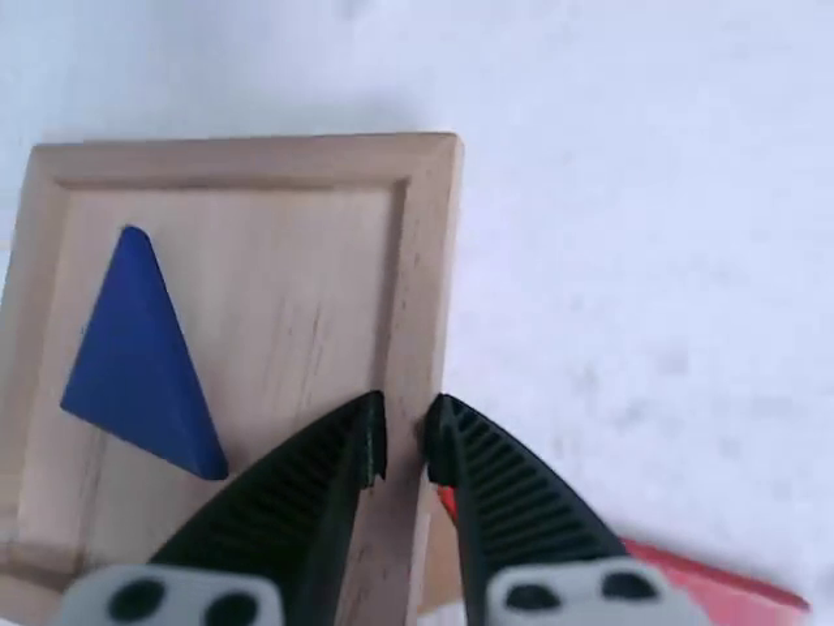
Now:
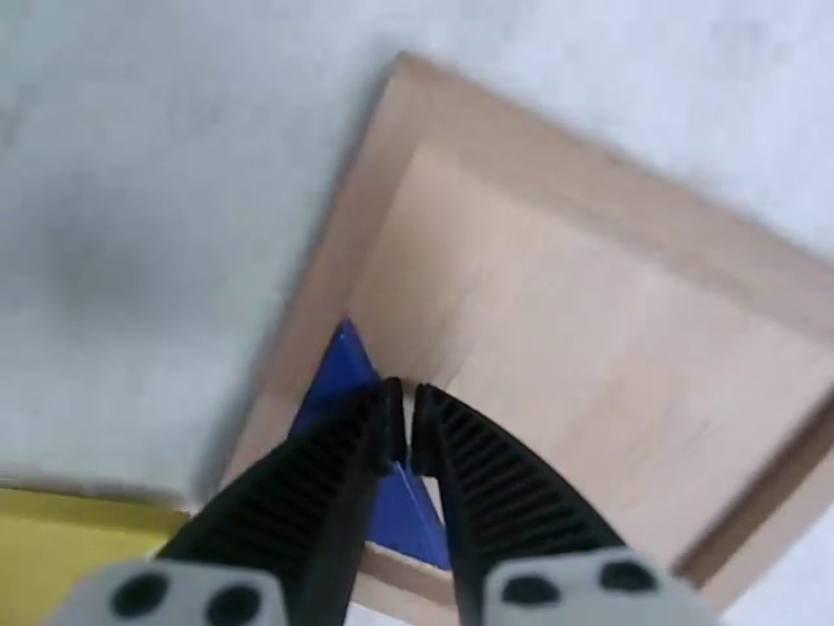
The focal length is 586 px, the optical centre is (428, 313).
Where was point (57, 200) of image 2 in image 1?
out of view
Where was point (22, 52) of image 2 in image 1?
out of view
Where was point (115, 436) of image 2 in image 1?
out of view
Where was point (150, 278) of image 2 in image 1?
out of view
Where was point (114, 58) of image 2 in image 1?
out of view
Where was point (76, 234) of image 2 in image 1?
out of view
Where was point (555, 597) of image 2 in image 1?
on the gripper
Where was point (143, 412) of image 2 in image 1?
out of view
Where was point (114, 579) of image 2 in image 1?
on the gripper
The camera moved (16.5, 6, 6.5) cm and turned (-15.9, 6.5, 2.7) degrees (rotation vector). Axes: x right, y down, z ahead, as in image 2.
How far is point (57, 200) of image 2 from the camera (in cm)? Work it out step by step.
In image 1: out of view, so can't triangulate
Depth by eye ≈ 11.7 cm
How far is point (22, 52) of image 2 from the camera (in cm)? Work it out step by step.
In image 1: out of view, so can't triangulate
Depth by eye ≈ 10.6 cm
